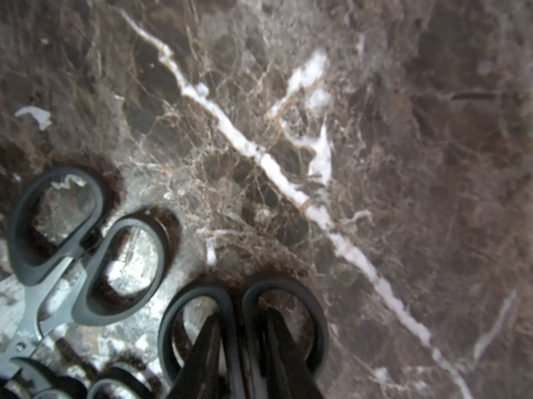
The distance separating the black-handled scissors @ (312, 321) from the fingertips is 32 millimeters.
